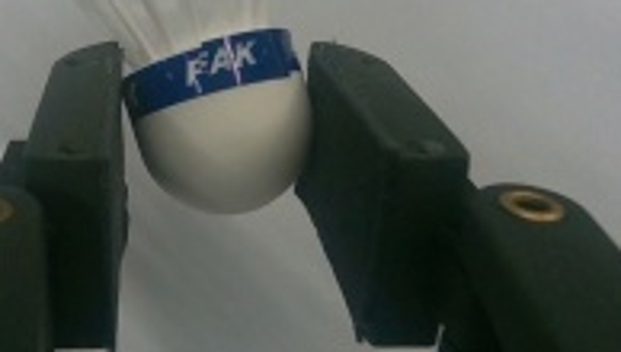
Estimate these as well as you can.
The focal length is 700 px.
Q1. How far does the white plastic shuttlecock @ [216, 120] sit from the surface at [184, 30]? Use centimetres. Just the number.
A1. 1.4

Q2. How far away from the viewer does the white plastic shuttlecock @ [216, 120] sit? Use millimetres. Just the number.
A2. 95

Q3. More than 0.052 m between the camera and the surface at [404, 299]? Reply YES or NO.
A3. YES.

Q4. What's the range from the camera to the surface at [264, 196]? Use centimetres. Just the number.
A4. 10.3

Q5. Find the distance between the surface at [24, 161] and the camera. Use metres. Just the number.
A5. 0.072

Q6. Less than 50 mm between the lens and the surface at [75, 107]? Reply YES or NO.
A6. NO.

